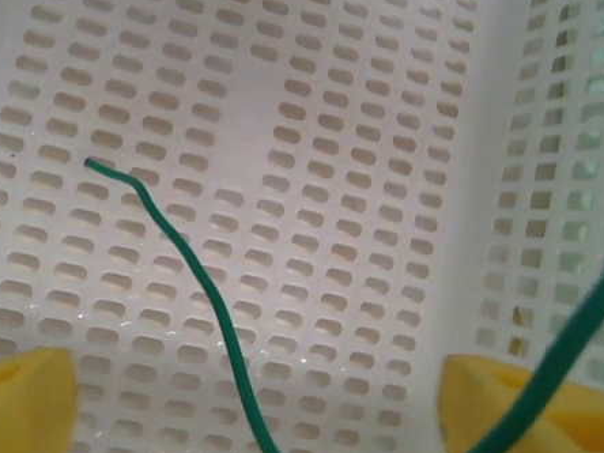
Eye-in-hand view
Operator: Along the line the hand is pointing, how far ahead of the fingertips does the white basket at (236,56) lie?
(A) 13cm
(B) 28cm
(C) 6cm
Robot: (A)
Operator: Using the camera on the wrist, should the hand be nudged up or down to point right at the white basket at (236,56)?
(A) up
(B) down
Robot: (A)
